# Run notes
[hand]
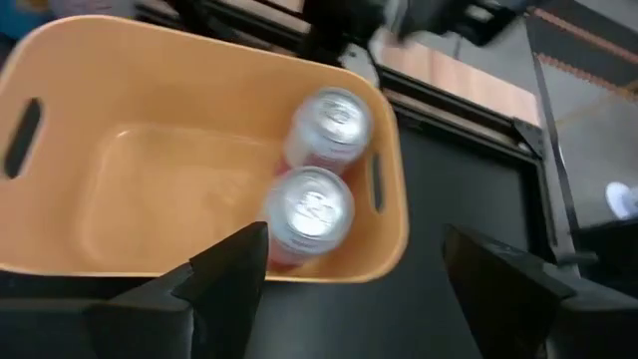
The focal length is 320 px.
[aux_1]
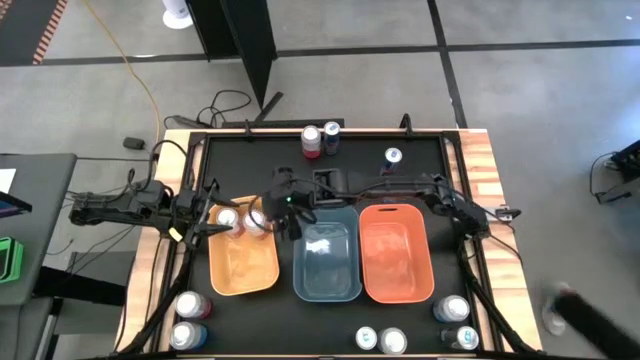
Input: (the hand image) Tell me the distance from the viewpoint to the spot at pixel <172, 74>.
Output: 288 millimeters
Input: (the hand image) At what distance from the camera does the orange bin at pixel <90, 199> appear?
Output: 290 millimeters
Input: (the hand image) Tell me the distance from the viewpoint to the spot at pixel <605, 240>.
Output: 1464 millimeters
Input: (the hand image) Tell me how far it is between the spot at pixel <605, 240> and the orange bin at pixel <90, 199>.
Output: 1926 millimeters
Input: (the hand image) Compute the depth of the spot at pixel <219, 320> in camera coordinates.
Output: 70 millimeters
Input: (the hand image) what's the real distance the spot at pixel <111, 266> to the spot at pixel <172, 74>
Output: 177 millimeters
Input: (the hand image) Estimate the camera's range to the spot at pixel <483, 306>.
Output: 83 millimeters
